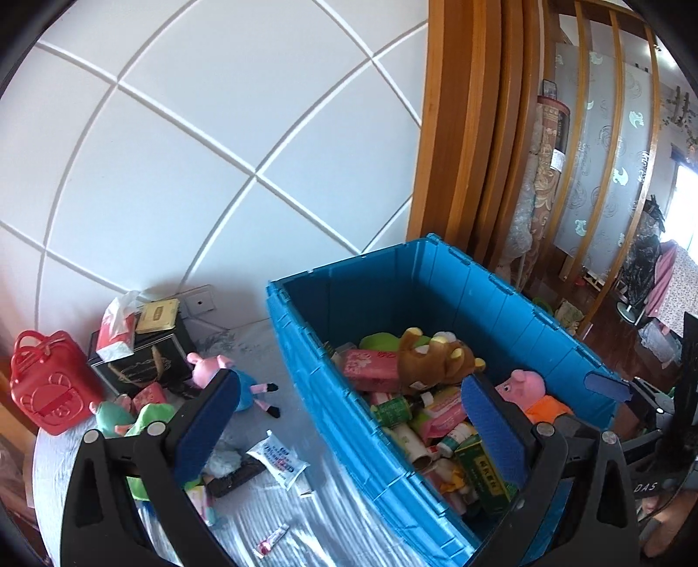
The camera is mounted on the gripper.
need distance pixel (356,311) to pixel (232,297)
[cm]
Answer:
About 36.1 centimetres
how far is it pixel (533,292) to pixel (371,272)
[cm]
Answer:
About 138.6 centimetres
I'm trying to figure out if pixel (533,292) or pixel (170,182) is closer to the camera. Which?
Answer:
Pixel (170,182)
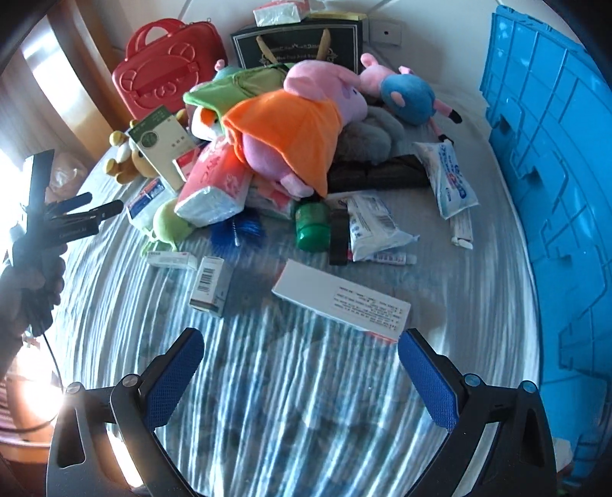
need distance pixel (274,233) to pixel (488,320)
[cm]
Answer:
About 26.9 centimetres
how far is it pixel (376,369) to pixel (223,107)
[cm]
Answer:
About 29.6 centimetres
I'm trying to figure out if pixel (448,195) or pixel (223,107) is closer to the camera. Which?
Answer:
Pixel (223,107)
